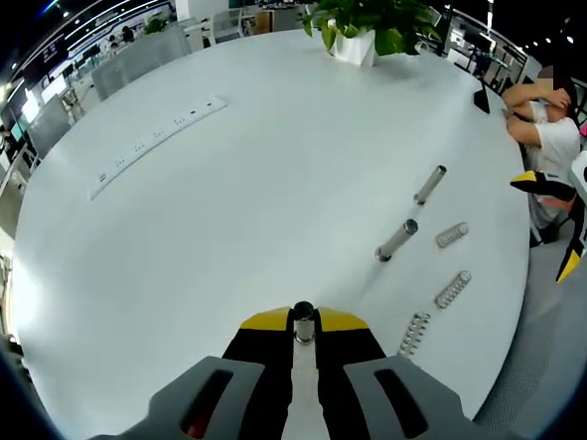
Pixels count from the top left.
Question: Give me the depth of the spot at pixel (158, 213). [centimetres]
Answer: Depth: 21.1 cm.

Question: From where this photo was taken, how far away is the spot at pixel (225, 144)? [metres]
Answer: Somewhere near 0.266 m.

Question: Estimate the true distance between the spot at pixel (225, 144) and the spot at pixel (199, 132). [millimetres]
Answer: I'd say 66 mm.

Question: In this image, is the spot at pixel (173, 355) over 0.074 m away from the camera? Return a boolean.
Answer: True

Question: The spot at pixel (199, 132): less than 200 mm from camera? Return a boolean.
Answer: False

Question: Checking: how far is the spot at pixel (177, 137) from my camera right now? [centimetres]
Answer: About 28.2 cm.

